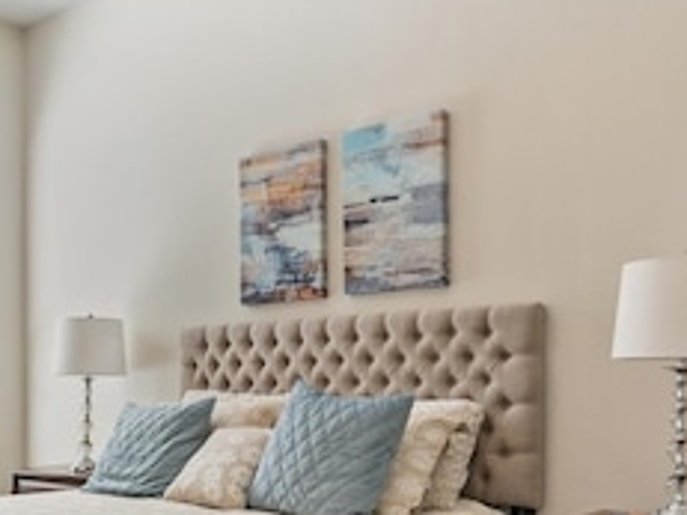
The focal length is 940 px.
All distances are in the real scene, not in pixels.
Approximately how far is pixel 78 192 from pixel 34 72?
805mm

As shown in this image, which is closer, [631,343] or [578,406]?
[631,343]

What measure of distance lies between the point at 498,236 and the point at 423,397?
0.62 meters

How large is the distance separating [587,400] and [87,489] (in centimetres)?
180

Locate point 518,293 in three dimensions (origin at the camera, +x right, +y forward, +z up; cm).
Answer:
(58, 341, -14)

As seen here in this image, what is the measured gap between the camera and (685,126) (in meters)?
3.18

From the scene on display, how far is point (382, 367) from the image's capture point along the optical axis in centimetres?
362

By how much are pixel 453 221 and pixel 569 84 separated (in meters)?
0.57

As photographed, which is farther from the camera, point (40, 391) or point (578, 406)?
point (40, 391)

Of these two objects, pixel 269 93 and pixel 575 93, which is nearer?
pixel 575 93

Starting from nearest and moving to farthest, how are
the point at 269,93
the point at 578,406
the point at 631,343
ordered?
the point at 631,343 < the point at 578,406 < the point at 269,93

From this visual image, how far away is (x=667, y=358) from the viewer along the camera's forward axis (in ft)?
9.35

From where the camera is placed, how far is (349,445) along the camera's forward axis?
2923mm

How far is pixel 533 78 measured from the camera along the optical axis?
3.49 meters

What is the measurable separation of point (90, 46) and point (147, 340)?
1587 millimetres

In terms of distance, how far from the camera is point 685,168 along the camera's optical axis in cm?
316

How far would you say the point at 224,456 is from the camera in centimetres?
312

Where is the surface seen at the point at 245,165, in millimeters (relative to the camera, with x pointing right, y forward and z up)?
(-441, 4156, 386)

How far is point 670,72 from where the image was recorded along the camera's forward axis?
127 inches

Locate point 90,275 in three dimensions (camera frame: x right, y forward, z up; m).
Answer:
(-1.31, 4.74, -0.09)

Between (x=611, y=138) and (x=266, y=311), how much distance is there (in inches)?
59.7

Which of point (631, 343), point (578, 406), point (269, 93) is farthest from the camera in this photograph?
point (269, 93)

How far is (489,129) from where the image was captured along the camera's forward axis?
3.55 metres
